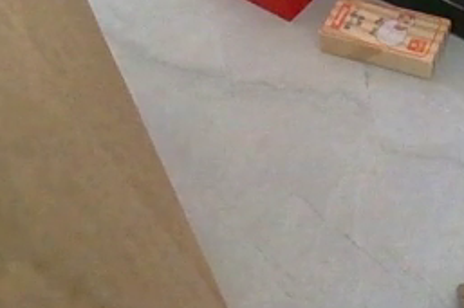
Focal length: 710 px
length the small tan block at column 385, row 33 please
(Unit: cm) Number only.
6.0
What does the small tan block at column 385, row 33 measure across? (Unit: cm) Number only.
3.2
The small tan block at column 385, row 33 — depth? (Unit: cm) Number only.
35.3
